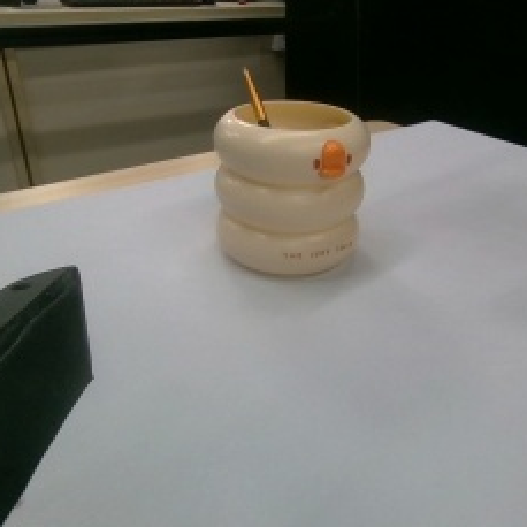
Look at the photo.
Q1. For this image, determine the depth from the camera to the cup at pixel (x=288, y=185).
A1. 0.301 metres

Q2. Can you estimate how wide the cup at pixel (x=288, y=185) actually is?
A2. 0.096 metres

